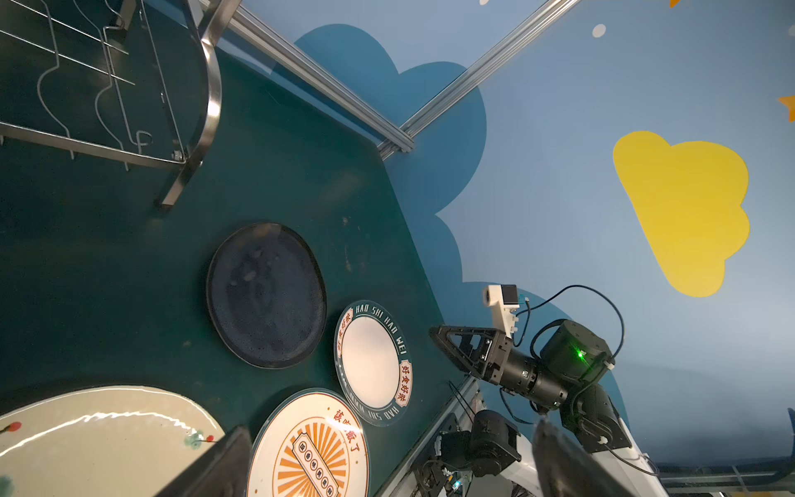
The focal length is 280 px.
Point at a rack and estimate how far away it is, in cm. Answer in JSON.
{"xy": [205, 26], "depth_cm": 23.3}
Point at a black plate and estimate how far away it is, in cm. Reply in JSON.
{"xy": [266, 290], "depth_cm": 36.3}
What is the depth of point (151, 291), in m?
0.273
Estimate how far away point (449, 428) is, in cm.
61.0
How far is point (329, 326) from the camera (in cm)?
44.3
